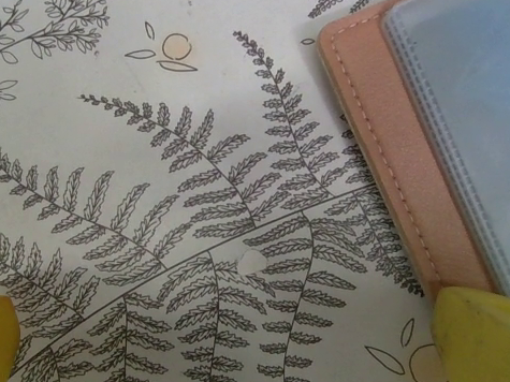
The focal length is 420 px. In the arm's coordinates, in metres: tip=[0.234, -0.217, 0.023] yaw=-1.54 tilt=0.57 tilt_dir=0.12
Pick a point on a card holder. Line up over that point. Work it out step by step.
Card holder: pixel (366, 78)
Going straight down, the gripper lands at: (226, 303)
Error right in the image ≈ 0.035 m
Error up in the image ≈ 0.054 m
Image right, in the arm's axes = (cos(yaw), sin(yaw)) = (cos(-1.54), sin(-1.54)) = (0.031, -1.000)
Image up, in the arm's axes = (-sin(yaw), cos(yaw)) = (1.000, 0.031)
Move = error right · image right + error up · image up = 0.035 · (0.031, -1.000) + 0.054 · (1.000, 0.031) = (0.055, -0.033) m
New position = tip + move = (0.234, -0.217) + (0.055, -0.033) = (0.289, -0.250) m
Distance to move = √(0.055² + (-0.033)²) = 0.064 m
Lined up to begin with (within 0.02 m)? 0.064 ≥ 0.02, so no
